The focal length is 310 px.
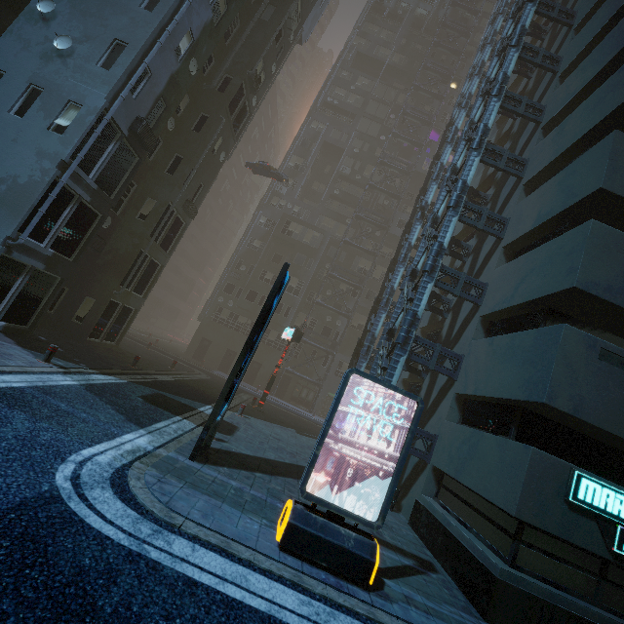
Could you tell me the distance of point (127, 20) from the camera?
11602 millimetres

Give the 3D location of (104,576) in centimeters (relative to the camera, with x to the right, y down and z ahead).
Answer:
(-229, 293, 345)

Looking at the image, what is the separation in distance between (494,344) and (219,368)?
28.8m

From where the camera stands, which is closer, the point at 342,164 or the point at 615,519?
the point at 615,519

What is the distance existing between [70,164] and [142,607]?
41.8 feet

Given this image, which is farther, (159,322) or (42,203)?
(159,322)

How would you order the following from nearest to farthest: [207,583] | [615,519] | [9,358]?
[207,583] → [615,519] → [9,358]

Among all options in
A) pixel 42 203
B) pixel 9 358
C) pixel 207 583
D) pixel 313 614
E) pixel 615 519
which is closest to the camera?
pixel 207 583

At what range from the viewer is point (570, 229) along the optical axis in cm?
941

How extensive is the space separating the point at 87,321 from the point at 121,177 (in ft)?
23.1

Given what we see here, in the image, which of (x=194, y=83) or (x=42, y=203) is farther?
(x=194, y=83)

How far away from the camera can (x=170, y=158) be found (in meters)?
17.2

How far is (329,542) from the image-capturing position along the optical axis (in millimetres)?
5387

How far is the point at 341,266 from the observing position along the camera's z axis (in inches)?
1437

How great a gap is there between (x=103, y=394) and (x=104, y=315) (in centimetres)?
827

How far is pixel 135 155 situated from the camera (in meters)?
13.4

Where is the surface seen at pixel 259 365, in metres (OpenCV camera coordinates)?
(-5.66, 5.76, 33.84)

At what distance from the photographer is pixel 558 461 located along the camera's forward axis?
6812 mm

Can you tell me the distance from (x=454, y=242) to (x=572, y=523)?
11.7 metres

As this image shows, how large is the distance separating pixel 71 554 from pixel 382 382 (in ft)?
16.7

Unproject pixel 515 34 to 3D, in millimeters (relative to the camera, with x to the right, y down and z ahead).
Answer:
(9478, -12933, 14547)

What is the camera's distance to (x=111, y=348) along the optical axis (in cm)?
1752

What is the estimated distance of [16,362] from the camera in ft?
28.4
